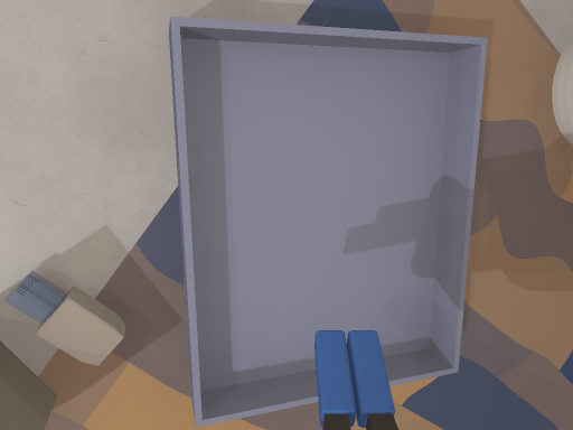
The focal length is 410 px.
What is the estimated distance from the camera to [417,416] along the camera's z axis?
225 millimetres

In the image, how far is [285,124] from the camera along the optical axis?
0.552 ft

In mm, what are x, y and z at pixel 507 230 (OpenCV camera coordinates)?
(116, 8, 217)

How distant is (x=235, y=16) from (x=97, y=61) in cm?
5.3

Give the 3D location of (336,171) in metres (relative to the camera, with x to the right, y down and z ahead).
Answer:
(0.022, -0.019, 0.179)

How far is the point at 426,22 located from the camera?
0.593ft

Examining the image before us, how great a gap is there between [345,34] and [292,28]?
20mm

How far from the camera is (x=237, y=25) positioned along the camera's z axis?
137 millimetres

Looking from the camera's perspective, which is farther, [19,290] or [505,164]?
[505,164]

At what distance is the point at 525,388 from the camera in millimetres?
245

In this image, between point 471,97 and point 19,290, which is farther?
point 471,97

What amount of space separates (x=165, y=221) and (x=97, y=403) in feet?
0.267

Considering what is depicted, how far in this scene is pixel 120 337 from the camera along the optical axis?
0.155 metres

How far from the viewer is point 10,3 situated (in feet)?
0.447

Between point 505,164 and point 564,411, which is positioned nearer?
point 505,164

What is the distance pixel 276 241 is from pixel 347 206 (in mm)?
35

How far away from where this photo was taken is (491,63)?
19.5 cm
